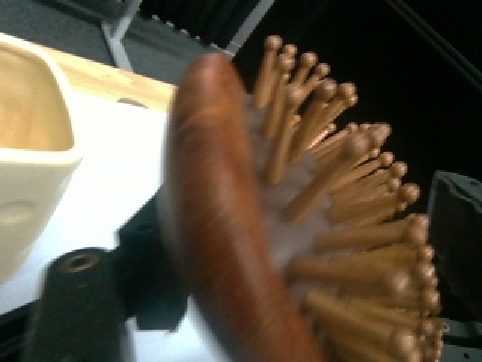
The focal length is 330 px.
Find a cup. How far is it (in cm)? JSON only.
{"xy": [26, 153], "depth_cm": 12.6}
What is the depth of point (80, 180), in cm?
26.5
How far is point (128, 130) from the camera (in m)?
0.342
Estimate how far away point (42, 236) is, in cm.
21.7
